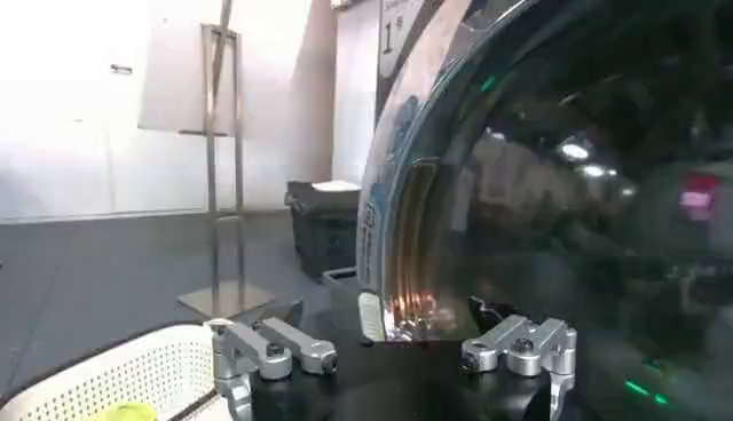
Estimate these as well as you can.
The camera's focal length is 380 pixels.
(1) Ranking the spot at (x=352, y=308) and the spot at (x=87, y=275) by distance from the camera, which comes out farther?
Solution: The spot at (x=87, y=275).
(2) Ranking the spot at (x=42, y=339) and the spot at (x=201, y=336) by distance from the camera, which comes out farther?
Solution: The spot at (x=42, y=339).
(3) Ranking the spot at (x=173, y=327) and the spot at (x=353, y=212) by distance from the camera, which comes out farther?
Solution: The spot at (x=353, y=212).
(4) Work out how far the spot at (x=7, y=309) is from the camera's viewpoint.
Solution: About 135.9cm.
(5) how far the spot at (x=352, y=308) from the spot at (x=173, y=327)
Solution: About 49.7cm.
